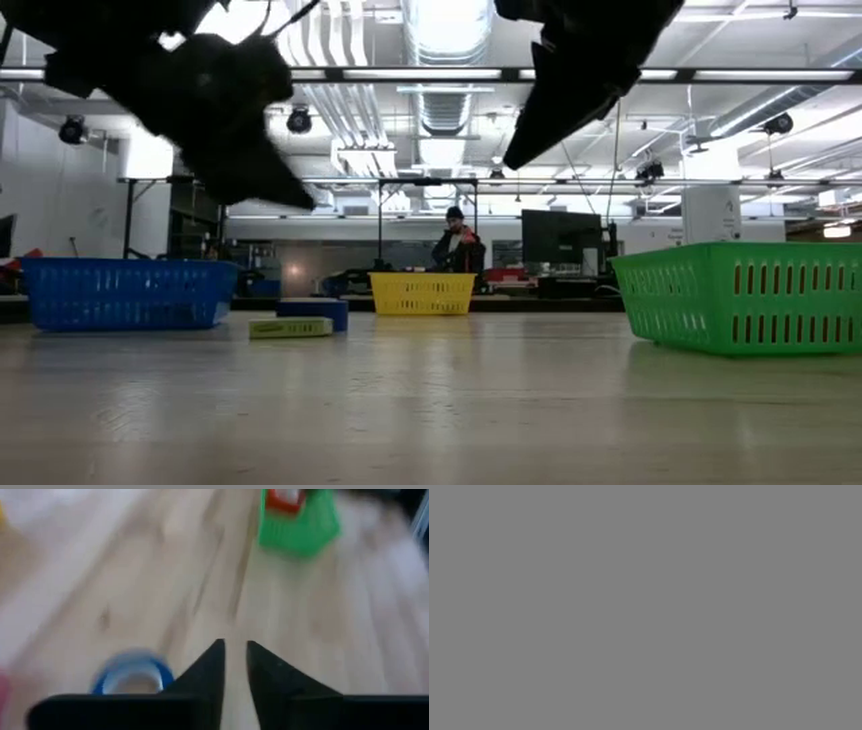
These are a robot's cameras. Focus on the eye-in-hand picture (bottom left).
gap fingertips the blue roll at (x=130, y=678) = 13.7 cm
